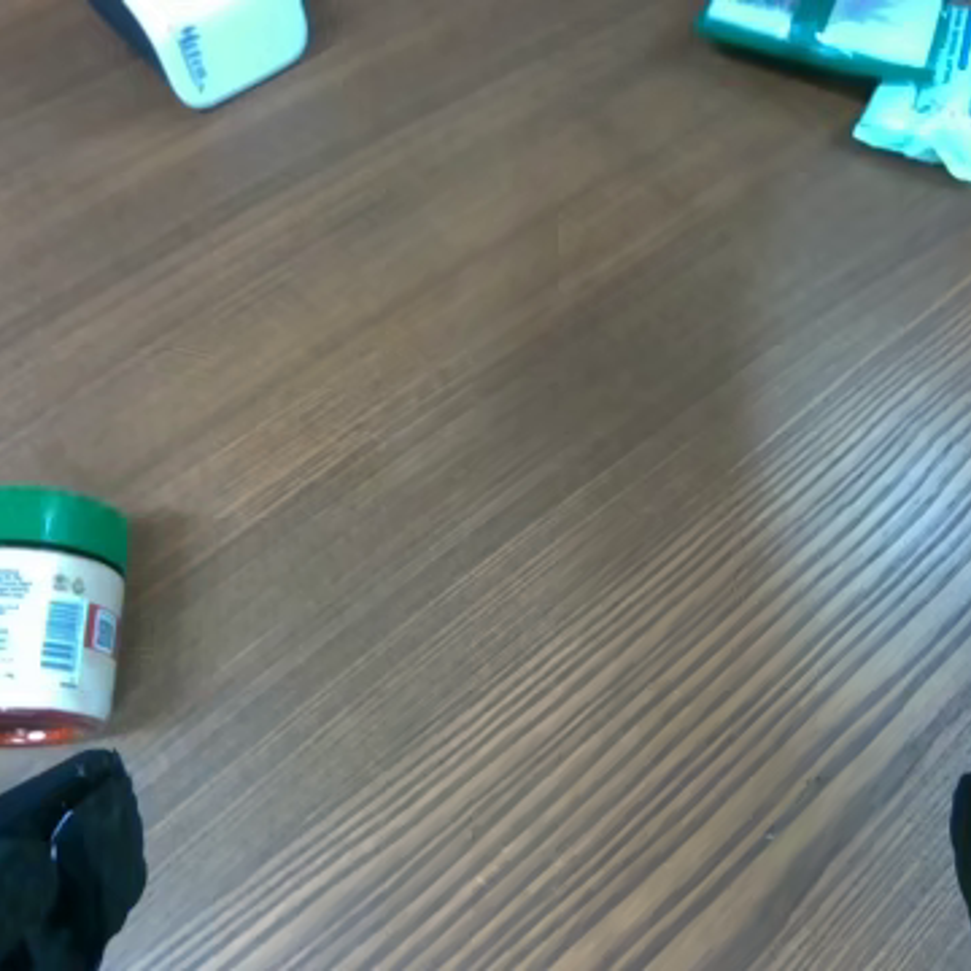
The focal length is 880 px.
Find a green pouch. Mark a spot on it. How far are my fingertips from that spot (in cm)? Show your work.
Where the fingertips would meet: at (551, 797), depth ≈ 9.5 cm
Green pouch: at (867, 39), depth ≈ 50.1 cm
Forward = object depth - fingertip depth = 50.1 - 9.5 = 40.6 cm
Right of the fingertips ≈ 17.8 cm
Down from the fingertips ≈ -29.3 cm
Total distance = √(forward² + right² + down²) = √(40.6² + 17.8² + (-29.3)²) = 53.1 cm
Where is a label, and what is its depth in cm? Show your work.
Position in the image: (14, 621)
Edge pixels: (9, 548), (9, 708)
Size in pixels = 708 - 548 = 160 px
Actual size ≈ 5.5 cm
Depth = focal length × actual size / size in pixels = 880 × 5.5 / 160 = 30.2 cm
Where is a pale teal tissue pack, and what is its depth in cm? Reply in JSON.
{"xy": [926, 122], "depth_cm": 49.2}
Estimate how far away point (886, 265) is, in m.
0.48
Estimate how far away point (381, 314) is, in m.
0.44
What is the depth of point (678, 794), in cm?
35.2
